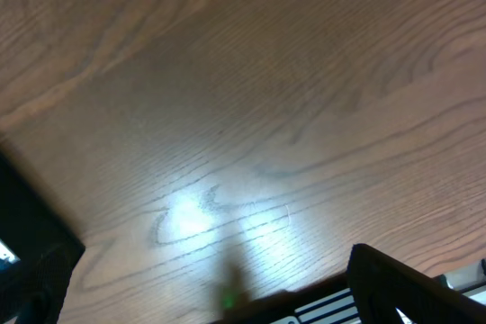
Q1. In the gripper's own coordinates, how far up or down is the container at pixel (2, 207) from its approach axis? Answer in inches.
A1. Go 4 inches down.

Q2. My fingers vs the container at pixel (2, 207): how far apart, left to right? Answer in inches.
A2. Maybe 9 inches left.

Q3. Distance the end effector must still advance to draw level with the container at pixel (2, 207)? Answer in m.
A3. Around 0.20 meters forward.

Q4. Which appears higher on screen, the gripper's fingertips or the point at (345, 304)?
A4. In the shot, the gripper's fingertips appear higher than the point at (345, 304).

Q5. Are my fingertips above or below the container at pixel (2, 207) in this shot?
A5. The fingertips appear below the container at pixel (2, 207) in the shot.

